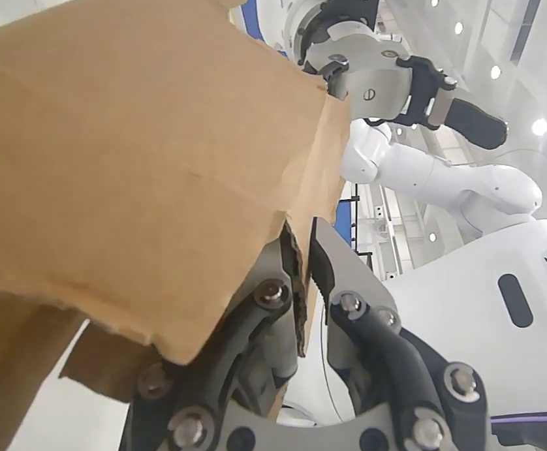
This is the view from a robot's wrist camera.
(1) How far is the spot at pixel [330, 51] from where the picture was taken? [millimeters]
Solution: 212 mm
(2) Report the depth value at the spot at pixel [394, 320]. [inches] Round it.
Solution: 3 in
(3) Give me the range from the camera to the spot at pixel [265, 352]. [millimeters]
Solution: 84 mm
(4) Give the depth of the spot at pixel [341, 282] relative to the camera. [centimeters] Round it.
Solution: 9 cm
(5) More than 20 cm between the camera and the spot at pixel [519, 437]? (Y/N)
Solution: Y
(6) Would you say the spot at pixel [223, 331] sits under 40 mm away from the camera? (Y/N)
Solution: N
